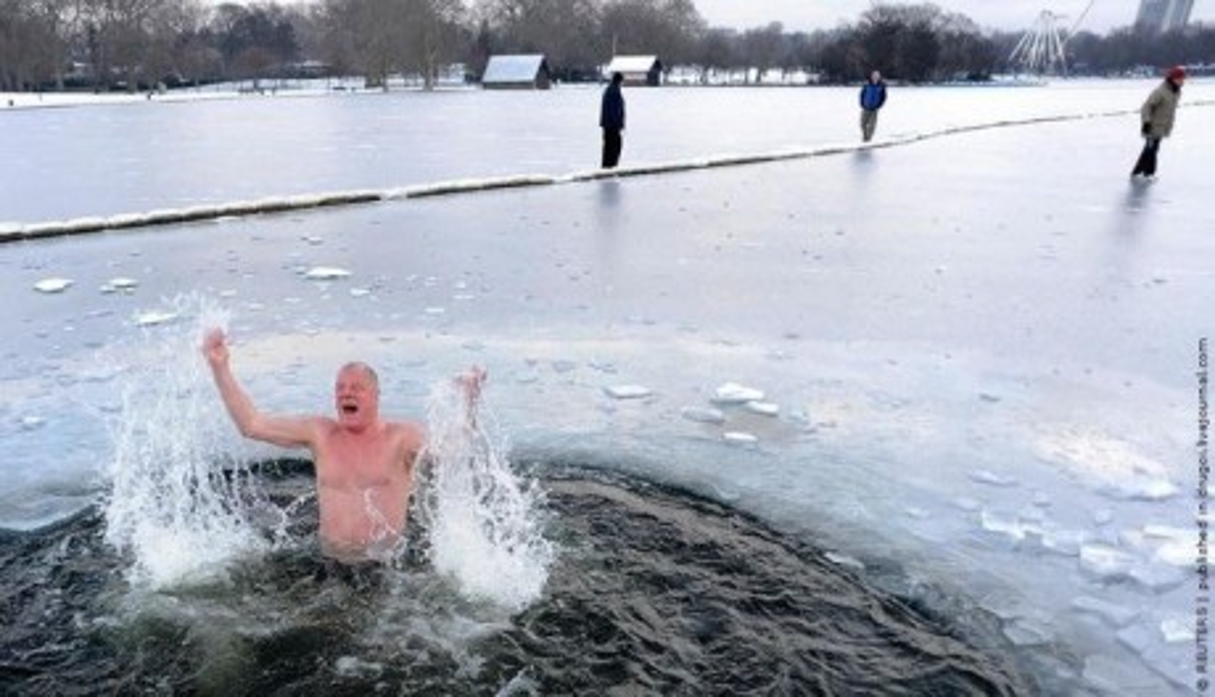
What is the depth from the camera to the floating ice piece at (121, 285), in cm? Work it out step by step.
Opposite edges: (101, 285), (137, 285)
Physical span across the view ≈ 28.9 cm
Apparent span = 137 - 101 = 36 px
Focal length ≈ 1030 px
Distance from the camera = focal length * physical span / apparent span = 1030 * 28.9 / 36 = 826.9 cm
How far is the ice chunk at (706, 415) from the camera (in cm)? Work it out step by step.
Opposite edges: (681, 412), (724, 416)
Physical span across the view ≈ 22.2 cm
Apparent span = sqrt((724 - 681)^2 + (416 - 412)^2) = 43 px
Distance from the camera = focal length * physical span / apparent span = 1030 * 22.2 / 43 = 531.8 cm
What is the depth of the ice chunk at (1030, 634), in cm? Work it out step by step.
Opposite edges: (1005, 624), (1048, 643)
Physical span across the view ≈ 15.1 cm
Apparent span = sqrt((1048 - 1005)^2 + (643 - 624)^2) = 47 px
Distance from the camera = focal length * physical span / apparent span = 1030 * 15.1 / 47 = 330.9 cm
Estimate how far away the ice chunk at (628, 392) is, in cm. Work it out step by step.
Opposite edges: (605, 391), (651, 391)
Physical span across the view ≈ 25.0 cm
Apparent span = 651 - 605 = 46 px
Distance from the camera = focal length * physical span / apparent span = 1030 * 25.0 / 46 = 559.8 cm
